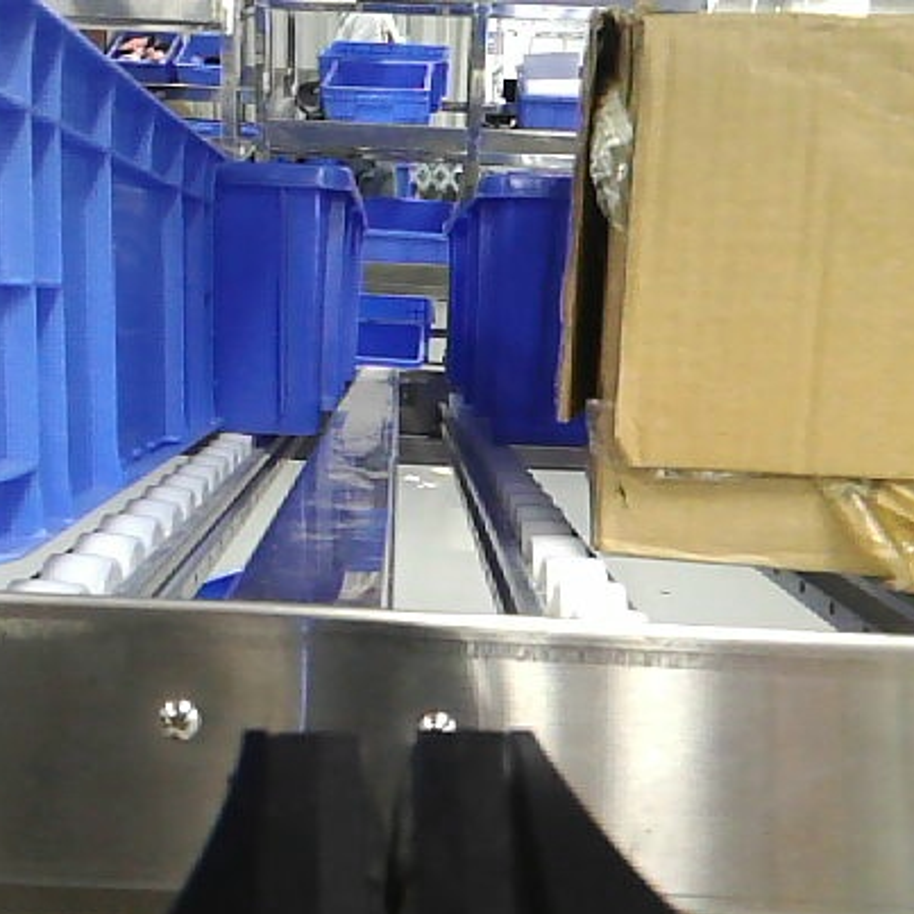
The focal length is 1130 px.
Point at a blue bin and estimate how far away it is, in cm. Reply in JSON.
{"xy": [511, 232], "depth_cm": 71.9}
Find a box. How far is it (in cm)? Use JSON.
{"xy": [838, 339], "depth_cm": 39.7}
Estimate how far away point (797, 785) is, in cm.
24.6
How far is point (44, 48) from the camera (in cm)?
35.5
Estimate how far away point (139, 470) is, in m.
0.51
